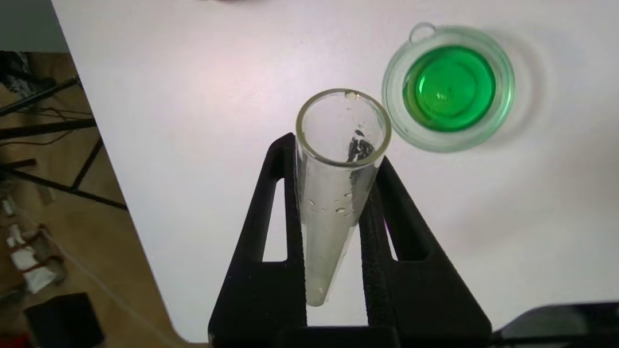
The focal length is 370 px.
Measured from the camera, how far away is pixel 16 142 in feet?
6.358

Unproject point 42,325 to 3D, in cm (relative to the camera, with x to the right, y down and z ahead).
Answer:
(-141.0, 79.8, 190.3)

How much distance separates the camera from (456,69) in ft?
0.966

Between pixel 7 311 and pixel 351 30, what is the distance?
311.4cm

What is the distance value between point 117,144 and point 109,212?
1.473m

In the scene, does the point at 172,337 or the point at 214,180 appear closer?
the point at 214,180

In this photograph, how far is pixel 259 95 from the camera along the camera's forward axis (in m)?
0.374

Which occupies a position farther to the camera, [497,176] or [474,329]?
[497,176]

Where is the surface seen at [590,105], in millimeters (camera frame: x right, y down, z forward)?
(199, -49, 267)

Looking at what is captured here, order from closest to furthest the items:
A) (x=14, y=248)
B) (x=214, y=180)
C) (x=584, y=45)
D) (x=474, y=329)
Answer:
1. (x=474, y=329)
2. (x=584, y=45)
3. (x=214, y=180)
4. (x=14, y=248)

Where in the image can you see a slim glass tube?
[332, 203]

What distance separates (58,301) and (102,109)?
1.931 m

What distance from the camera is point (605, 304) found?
291 millimetres

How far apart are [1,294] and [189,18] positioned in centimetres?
237.5

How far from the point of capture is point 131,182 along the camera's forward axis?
48.4 cm

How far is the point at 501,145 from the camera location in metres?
0.296

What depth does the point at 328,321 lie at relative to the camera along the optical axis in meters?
0.404

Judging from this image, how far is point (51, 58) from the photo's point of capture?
1.640 metres
